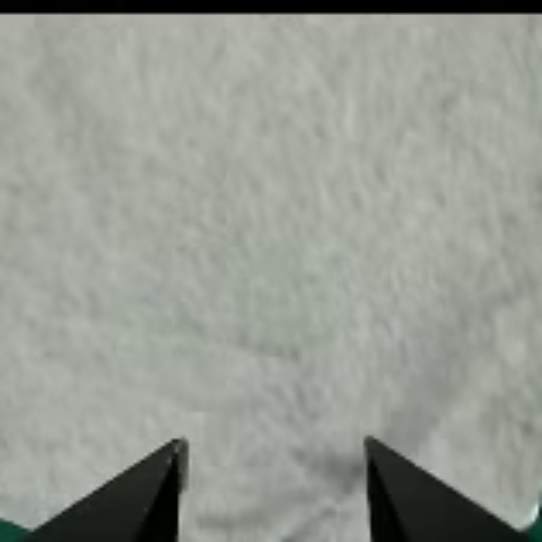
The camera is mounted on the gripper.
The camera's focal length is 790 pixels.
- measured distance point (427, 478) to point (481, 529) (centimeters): 2
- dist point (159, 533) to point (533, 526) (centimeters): 20
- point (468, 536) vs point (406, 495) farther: point (406, 495)
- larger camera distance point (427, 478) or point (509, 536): point (427, 478)
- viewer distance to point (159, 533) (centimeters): 14
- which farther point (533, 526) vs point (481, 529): point (533, 526)
